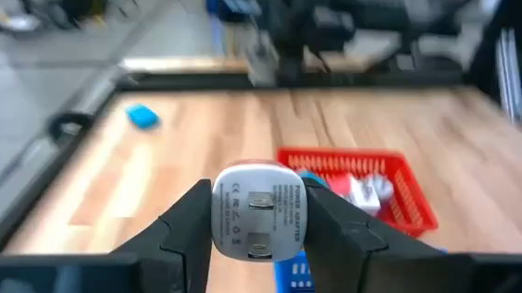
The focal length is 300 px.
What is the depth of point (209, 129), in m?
0.518
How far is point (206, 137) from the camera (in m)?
0.502
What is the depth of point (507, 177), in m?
0.398
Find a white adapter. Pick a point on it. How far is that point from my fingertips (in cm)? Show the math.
Where the fingertips would meet: at (256, 191), depth ≈ 11.0 cm
White adapter: at (259, 212), depth ≈ 9.0 cm
Ahead = object depth - fingertip depth = 9.0 - 11.0 = -2.0 cm
Right of the fingertips ≈ -0.1 cm
Down from the fingertips ≈ 0.3 cm
Total distance = sqrt(ahead^2 + right^2 + down^2) = sqrt((-2.0)^2 + (-0.1)^2 + 0.3^2) = 2.0 cm
